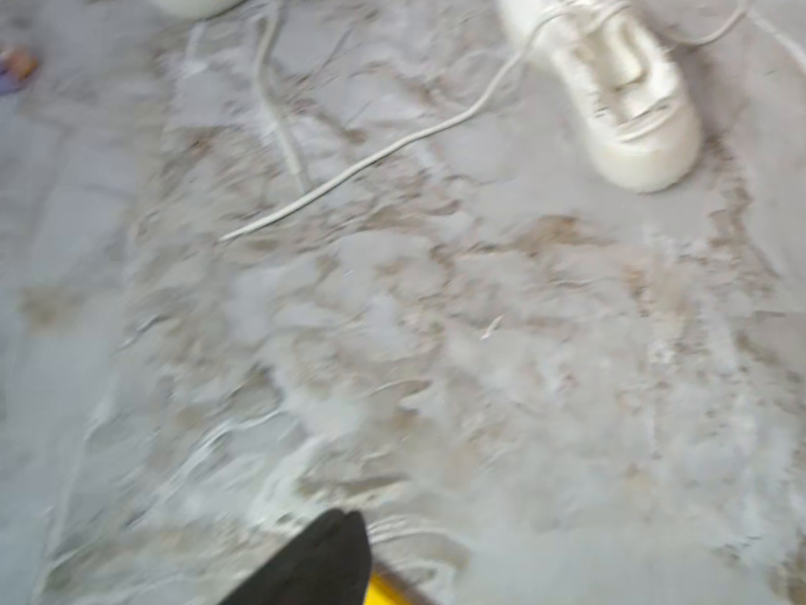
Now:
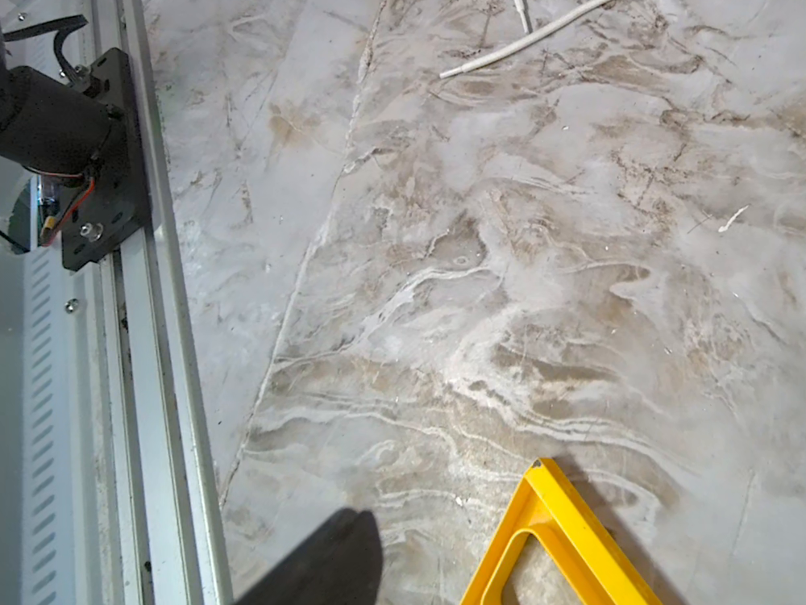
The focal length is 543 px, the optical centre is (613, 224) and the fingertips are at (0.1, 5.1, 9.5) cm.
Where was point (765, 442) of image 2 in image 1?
[529, 494]
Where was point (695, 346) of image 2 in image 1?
[472, 434]
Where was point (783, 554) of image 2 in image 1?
[548, 576]
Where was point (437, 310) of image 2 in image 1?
[237, 459]
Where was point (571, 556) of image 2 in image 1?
out of view
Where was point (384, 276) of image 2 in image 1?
[176, 440]
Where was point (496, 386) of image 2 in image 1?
[303, 515]
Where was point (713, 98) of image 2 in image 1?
[469, 233]
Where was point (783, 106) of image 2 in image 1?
[522, 233]
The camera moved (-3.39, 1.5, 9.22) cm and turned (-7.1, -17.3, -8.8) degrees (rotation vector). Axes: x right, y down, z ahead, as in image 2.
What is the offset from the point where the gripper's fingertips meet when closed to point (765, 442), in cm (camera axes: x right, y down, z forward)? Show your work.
Same point in image 1: (529, 494)
Lens distortion: small
With the camera's turn undone = (529, 494) rotated by (7.1, 17.3, 8.8) degrees = (661, 410)
Shift in x = 661 - 765 = -104 px
Pixels from centre = 661 - 613 = 48 px
Depth = (focal length * move right - pixels from centre * move ahead) / shift = (543 * (-3.39) - 48 * 9.22) / (-104) = (-1840.77 - 442.56) / (-104) = -2283.33 / (-104) = 22.0 cm
Right of the camera ~ 6.2 cm
Down from the camera ~ 8.2 cm
Offset = (right, down, depth) - fingertips = (6.2, 8.2, 22.0) - (0.1, 5.1, 9.5) = (6.1, 3.1, 12.5) cm
Would the fingertips close on that exact spot? no
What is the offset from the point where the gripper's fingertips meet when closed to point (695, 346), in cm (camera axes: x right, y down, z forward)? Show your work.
Same point in image 1: (472, 434)
Lens distortion: small
With the camera's turn undone = (472, 434) rotated by (7.1, 17.3, 8.8) degrees = (618, 344)
Shift in x = 618 - 695 = -77 px
Pixels from centre = 618 - 613 = 5 px
Depth = (focal length * move right - pixels from centre * move ahead) / shift = (543 * (-3.39) - 5 * 9.22) / (-77) = (-1840.77 - 46.1) / (-77) = -1886.87 / (-77) = 24.5 cm
Right of the camera ~ 3.7 cm
Down from the camera ~ 5.1 cm
Offset = (right, down, depth) - fingertips = (3.7, 5.1, 24.5) - (0.1, 5.1, 9.5) = (3.6, 0.0, 15.0) cm
Would the fingertips close on that exact spot? no
